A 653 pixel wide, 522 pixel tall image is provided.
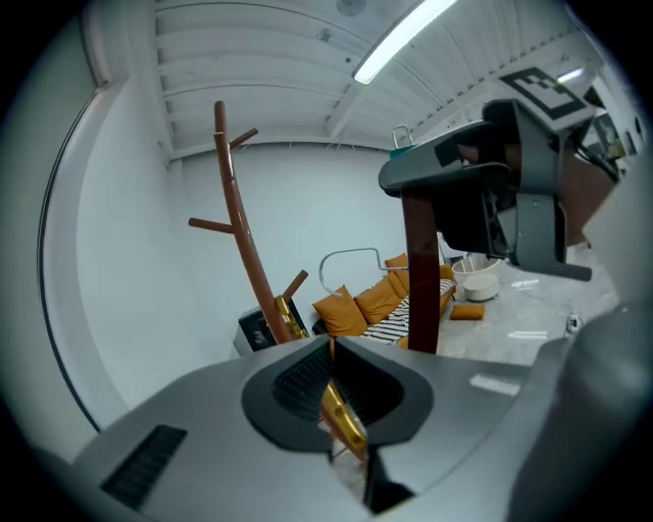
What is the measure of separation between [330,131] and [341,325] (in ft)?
7.907

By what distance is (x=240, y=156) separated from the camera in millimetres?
1431

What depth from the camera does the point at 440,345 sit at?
1.185m

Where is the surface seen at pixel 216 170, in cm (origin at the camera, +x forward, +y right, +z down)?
(130.1, -119.6, -96.3)

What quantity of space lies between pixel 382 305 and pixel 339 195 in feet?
4.684

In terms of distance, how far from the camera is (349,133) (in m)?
2.022

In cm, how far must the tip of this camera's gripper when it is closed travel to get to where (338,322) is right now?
137.7

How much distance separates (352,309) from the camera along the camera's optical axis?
1474mm

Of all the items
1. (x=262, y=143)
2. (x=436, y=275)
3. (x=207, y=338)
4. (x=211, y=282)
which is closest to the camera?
(x=436, y=275)

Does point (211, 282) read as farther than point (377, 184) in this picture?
No

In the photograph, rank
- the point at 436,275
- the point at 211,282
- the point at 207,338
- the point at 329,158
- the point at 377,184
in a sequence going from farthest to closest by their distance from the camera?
the point at 377,184
the point at 329,158
the point at 211,282
the point at 207,338
the point at 436,275

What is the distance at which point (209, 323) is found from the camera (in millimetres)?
1086

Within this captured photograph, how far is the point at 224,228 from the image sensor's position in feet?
0.844

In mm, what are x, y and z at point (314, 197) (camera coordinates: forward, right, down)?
(1734, -165, -745)

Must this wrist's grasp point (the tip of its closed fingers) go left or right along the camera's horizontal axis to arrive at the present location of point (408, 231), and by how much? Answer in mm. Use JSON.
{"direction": "right", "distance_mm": 61}

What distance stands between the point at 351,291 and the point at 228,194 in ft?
5.224

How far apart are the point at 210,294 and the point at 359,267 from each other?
1.563 meters

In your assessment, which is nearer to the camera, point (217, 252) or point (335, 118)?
point (217, 252)

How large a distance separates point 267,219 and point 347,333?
135.8 cm

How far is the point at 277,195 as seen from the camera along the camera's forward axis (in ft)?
5.082

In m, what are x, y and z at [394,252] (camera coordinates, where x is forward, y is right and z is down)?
(2.123, 0.942, -0.119)

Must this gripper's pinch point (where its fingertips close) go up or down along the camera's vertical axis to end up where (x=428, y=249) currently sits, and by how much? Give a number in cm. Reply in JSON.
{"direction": "up", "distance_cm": 6.3}

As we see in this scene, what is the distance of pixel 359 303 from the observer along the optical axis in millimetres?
1553

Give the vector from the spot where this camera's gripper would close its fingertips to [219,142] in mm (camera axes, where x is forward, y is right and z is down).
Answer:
(85, -196, -258)

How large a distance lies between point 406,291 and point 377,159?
7.470 feet

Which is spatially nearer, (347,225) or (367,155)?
(347,225)

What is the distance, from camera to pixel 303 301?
1472 mm
